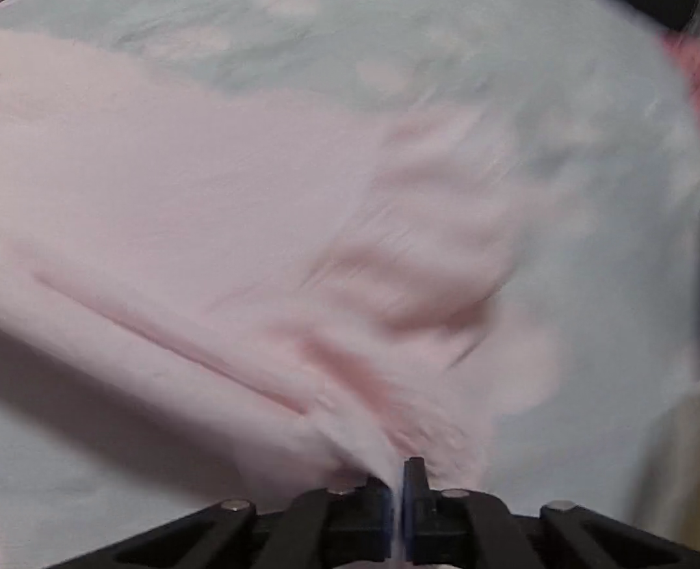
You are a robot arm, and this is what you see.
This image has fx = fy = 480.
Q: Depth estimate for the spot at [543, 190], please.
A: It's roughly 13.5 inches from the lens.
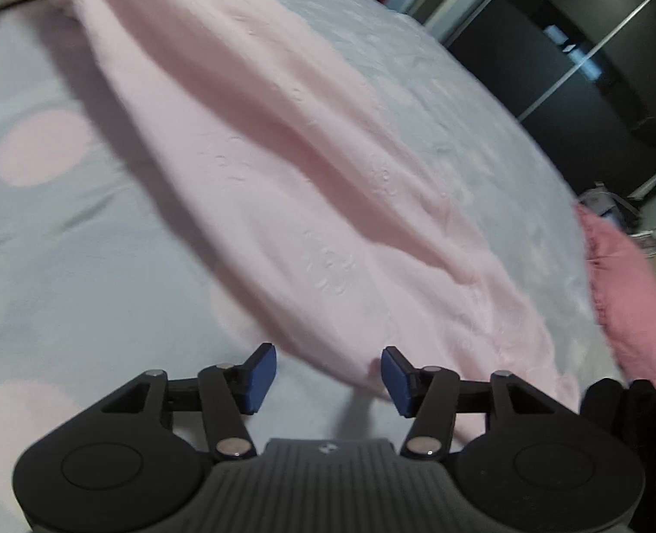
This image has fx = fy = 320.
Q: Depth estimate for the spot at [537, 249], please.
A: It's roughly 17.0 inches from the lens.
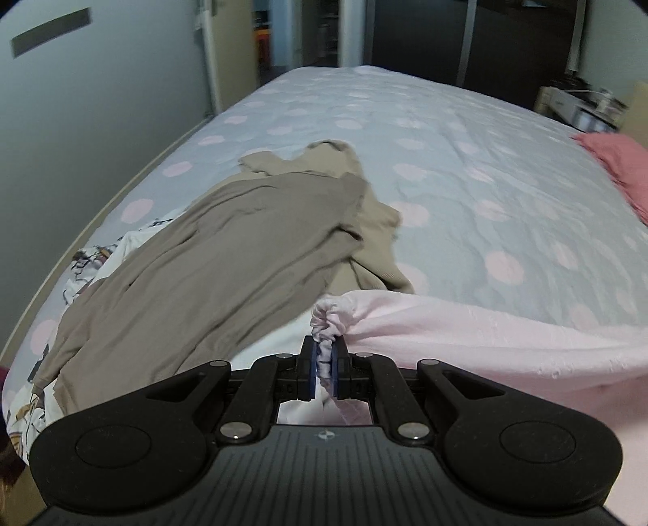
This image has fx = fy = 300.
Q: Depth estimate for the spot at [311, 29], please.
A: It's roughly 109.4 inches from the lens.
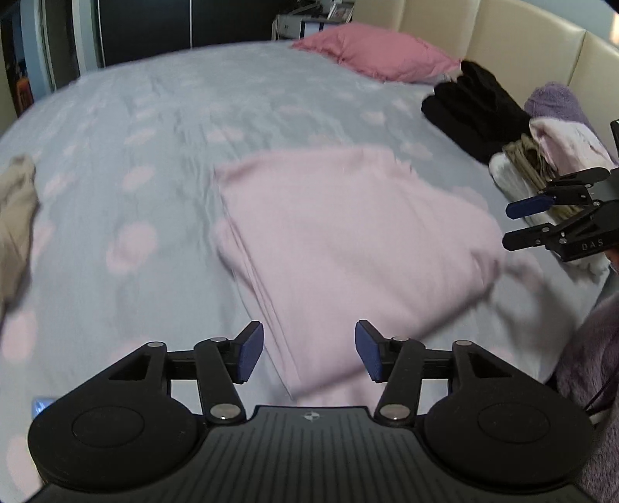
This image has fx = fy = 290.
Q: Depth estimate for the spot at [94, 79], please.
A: It's roughly 33.0 inches from the lens.
